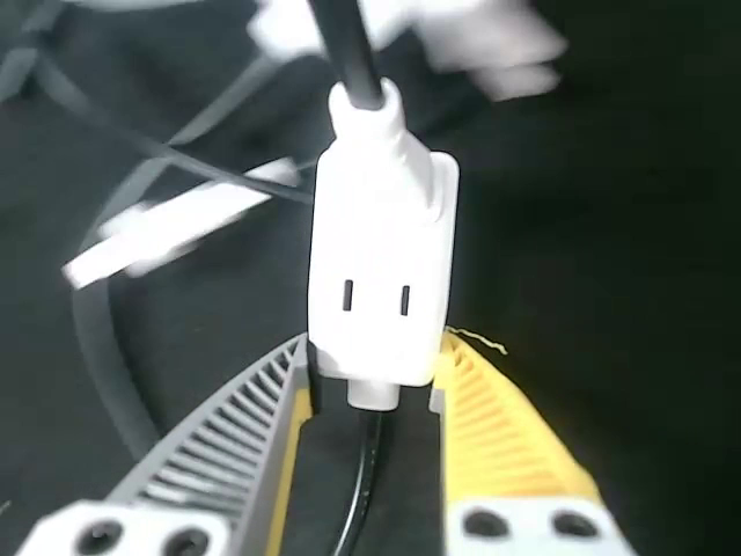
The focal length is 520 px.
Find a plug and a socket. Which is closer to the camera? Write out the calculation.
Plug: at (173, 232), depth ≈ 14.7 cm
Socket: at (382, 271), depth ≈ 10.6 cm
Depths: 10.6 < 14.7
Answer: socket
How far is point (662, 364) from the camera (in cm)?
12.4
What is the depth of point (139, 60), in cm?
14.6
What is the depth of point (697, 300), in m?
0.122
